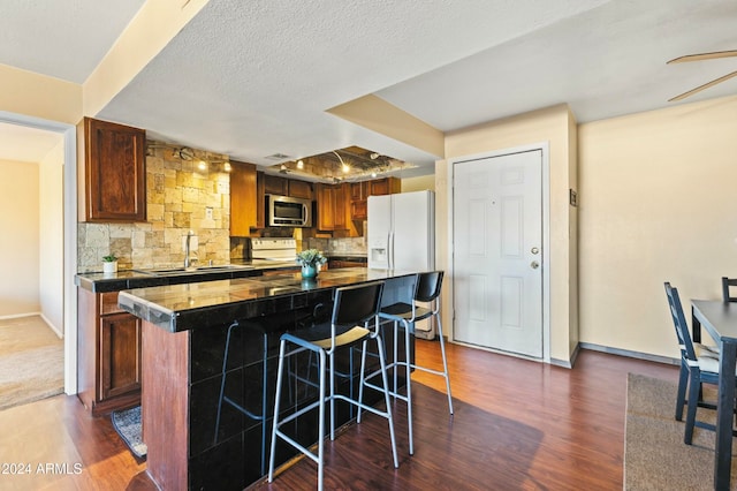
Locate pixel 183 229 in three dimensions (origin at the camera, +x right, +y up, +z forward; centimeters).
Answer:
(-193, 16, 354)

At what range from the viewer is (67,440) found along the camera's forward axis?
2.09 metres

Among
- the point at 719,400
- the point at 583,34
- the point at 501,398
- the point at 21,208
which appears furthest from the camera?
the point at 21,208

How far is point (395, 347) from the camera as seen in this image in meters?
2.71

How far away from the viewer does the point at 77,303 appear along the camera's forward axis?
276 cm

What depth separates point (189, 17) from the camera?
1.55 m

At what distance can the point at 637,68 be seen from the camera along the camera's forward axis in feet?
8.43

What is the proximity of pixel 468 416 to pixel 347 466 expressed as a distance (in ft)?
3.16

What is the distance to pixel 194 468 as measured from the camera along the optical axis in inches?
58.5

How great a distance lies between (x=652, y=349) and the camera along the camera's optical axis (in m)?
3.42

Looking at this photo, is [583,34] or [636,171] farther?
[636,171]

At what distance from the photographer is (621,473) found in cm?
178

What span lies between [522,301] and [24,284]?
7108 millimetres

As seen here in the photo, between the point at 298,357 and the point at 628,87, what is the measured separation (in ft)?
11.2

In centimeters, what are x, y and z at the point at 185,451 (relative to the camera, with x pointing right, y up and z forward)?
(-80, -90, 148)

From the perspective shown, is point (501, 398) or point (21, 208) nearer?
point (501, 398)

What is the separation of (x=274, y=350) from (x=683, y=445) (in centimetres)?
243

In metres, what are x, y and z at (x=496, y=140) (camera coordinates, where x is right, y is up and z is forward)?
(1.40, 1.15, 3.69)

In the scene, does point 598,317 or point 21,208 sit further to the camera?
point 21,208

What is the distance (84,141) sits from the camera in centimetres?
271

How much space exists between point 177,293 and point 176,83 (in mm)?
1338

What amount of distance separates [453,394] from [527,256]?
5.41ft

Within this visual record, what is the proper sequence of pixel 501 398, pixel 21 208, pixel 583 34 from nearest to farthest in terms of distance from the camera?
pixel 583 34 < pixel 501 398 < pixel 21 208
